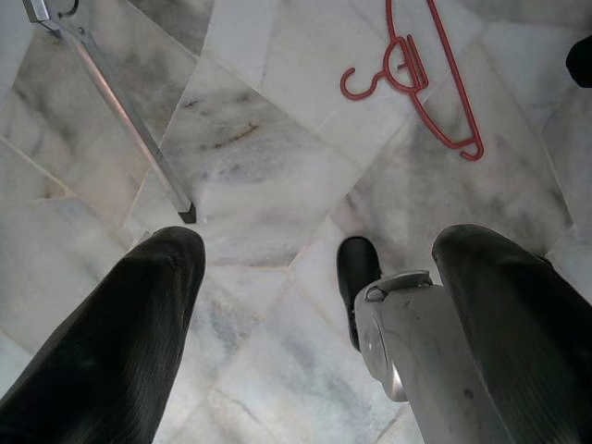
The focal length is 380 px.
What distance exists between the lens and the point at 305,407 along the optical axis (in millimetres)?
649

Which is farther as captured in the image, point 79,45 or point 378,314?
point 79,45

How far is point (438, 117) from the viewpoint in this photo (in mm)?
611

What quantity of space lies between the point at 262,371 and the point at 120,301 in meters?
0.640

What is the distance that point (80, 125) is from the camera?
0.668 meters

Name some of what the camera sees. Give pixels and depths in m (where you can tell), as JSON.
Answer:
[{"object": "marble floor", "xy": [278, 194], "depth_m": 0.642}, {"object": "red hanger", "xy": [421, 79]}]

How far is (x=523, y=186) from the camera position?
0.605 meters

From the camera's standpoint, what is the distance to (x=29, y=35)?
2.201 ft

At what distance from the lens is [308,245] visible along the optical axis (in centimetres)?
64.0

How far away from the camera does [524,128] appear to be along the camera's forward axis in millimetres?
600

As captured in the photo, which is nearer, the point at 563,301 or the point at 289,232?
the point at 563,301

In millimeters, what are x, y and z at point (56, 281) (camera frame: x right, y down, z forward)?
(-444, 110, 689)

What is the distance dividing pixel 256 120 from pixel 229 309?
329 mm

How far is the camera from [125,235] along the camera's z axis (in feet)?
2.197

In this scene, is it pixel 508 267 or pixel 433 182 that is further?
pixel 433 182

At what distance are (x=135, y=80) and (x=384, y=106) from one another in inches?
17.00

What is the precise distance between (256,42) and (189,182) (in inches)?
10.43

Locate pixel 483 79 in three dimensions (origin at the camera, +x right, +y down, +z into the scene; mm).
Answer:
(297, -229, 601)
